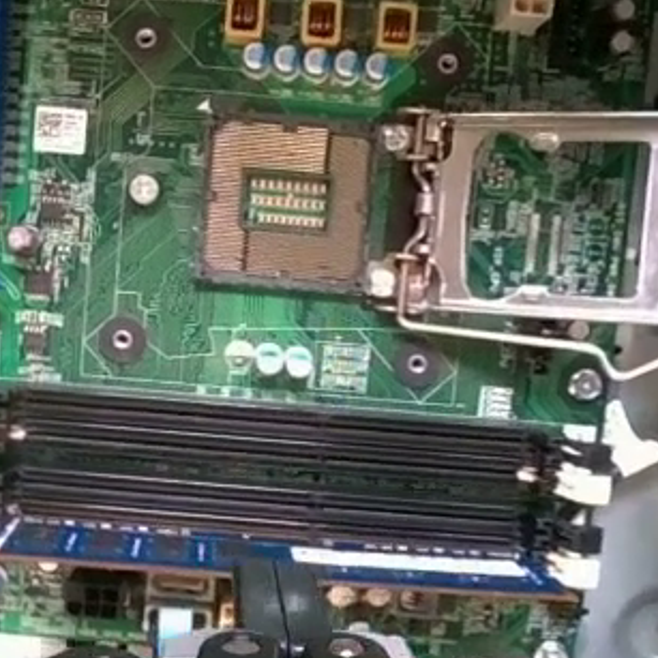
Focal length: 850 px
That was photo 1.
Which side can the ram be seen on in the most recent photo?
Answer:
left
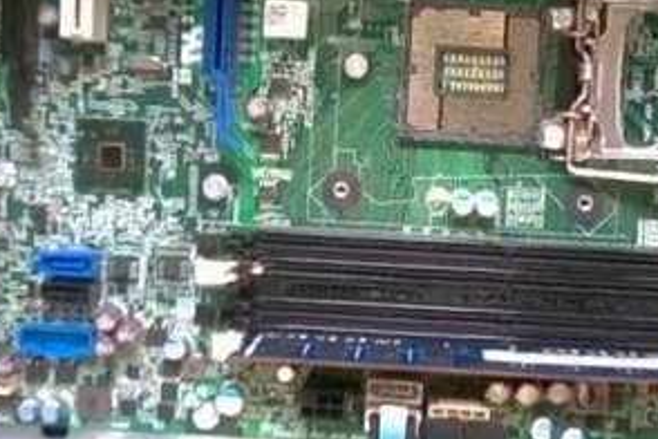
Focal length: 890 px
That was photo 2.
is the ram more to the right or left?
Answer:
right
